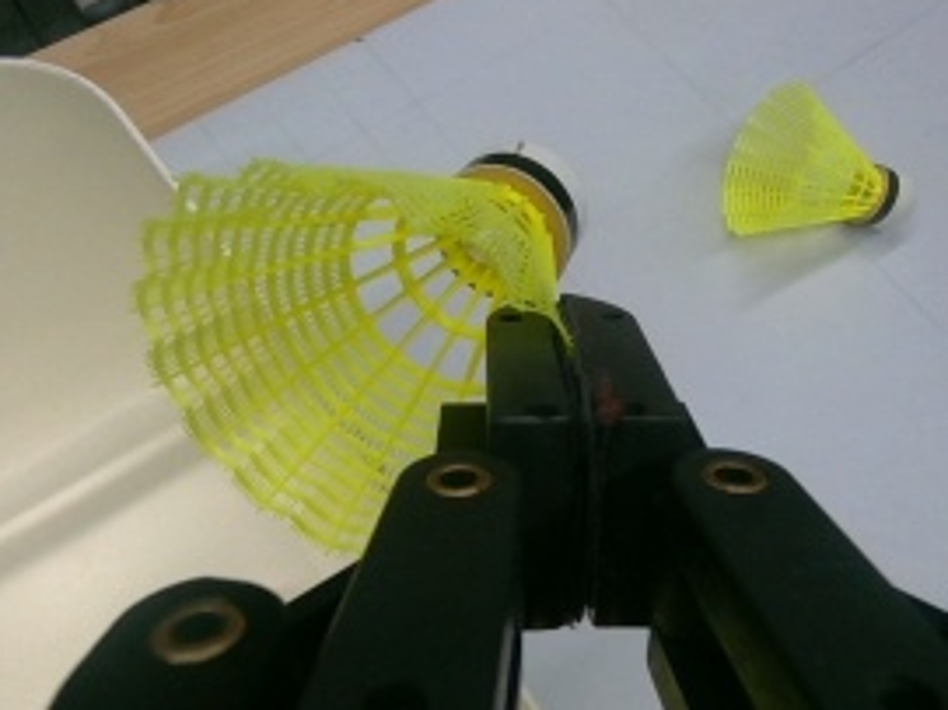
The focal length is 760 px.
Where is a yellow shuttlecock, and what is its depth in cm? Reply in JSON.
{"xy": [806, 180], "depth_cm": 32.4}
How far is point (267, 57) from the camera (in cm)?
37.5
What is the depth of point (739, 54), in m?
0.387
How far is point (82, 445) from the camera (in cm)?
28.8
